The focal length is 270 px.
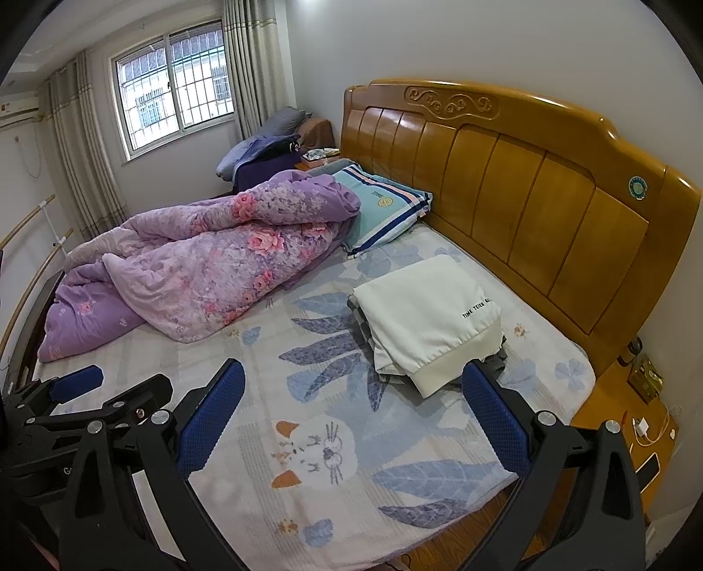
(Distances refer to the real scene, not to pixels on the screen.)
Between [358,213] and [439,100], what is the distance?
0.56 metres

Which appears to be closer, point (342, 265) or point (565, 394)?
point (565, 394)

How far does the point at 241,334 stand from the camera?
2.431ft

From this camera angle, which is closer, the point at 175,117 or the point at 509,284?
the point at 509,284

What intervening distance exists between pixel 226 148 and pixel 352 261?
260.8 cm

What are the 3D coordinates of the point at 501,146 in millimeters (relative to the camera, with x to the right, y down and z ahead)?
(457, -425, 649)

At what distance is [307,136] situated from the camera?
1987mm

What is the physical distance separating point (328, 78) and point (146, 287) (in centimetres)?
195.8

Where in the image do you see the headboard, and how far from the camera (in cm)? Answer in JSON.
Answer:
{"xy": [527, 185], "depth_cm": 60.5}

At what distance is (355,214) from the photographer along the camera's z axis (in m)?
0.94

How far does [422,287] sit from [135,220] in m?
1.49

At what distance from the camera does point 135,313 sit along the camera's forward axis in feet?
2.45

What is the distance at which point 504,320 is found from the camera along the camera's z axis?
67.5 cm

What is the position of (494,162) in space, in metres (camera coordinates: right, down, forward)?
(0.441, -0.379, 0.686)

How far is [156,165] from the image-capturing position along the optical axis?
2242mm

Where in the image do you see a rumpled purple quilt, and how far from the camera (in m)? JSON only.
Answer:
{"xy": [197, 259], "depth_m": 0.819}

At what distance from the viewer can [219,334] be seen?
744mm

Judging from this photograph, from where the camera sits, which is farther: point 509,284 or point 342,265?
point 342,265

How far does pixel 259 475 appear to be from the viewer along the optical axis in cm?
44.2
